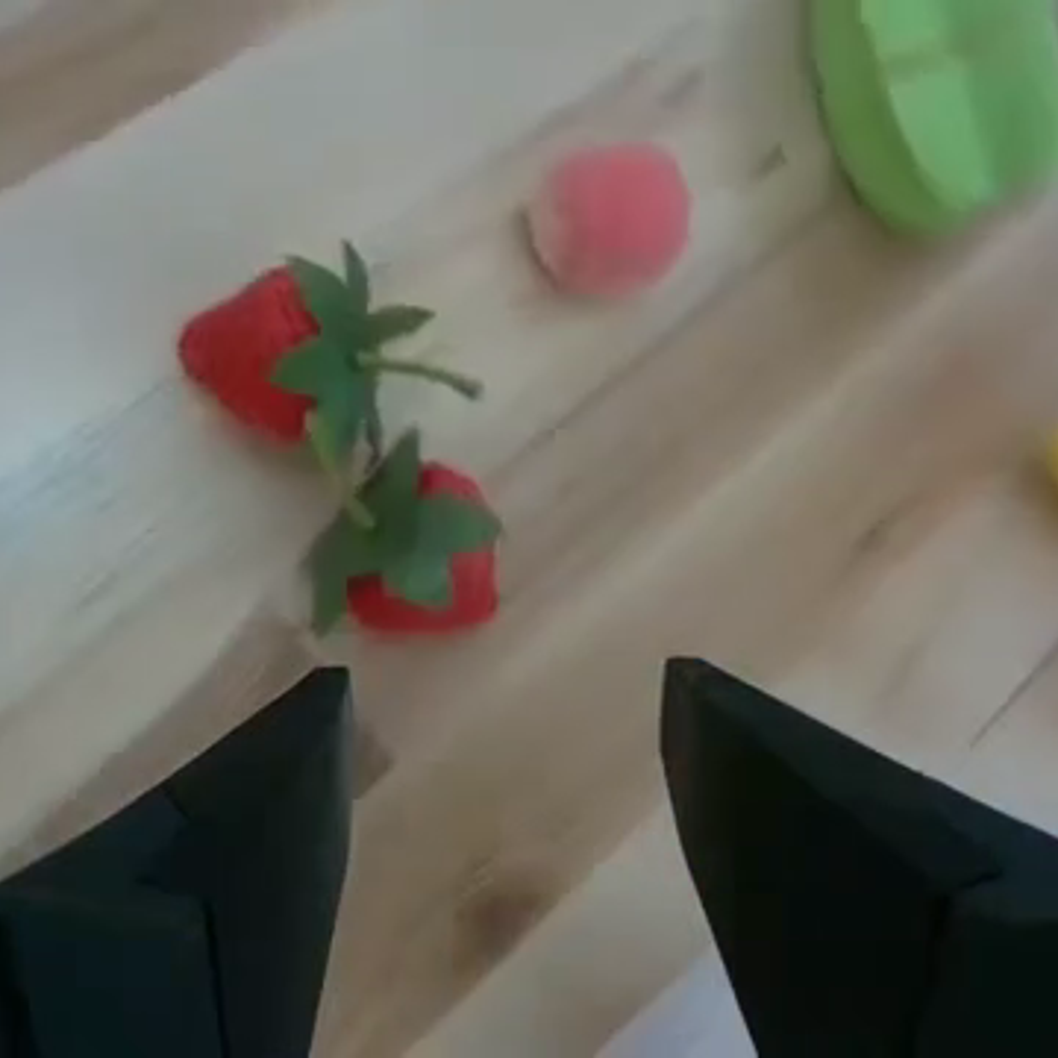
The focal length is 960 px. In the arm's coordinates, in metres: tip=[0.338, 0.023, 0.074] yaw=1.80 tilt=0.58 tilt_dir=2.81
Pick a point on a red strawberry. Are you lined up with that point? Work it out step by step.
Red strawberry: at (401, 559)
Where the gripper would land: (334, 691)
Gap right in the picture ≈ 0.003 m
Gap up in the picture ≈ 0.023 m
Picture right, in the arm's axes = (cos(yaw), sin(yaw)) = (cos(1.80), sin(1.80)) = (-0.227, 0.974)
Picture up, in the arm's axes = (-sin(yaw), cos(yaw)) = (-0.974, -0.227)
Move = gap right × picture right + gap up × picture up = 0.003 × (-0.227, 0.974) + 0.023 × (-0.974, -0.227) = (-0.023, -0.002) m
Target = tip + move = (0.338, 0.023) + (-0.023, -0.002) = (0.315, 0.021) m
Length of the move = √((-0.023)² + (-0.002)²) = 0.023 m
Lined up (within 0.02 m)? 0.023 ≥ 0.02, so no
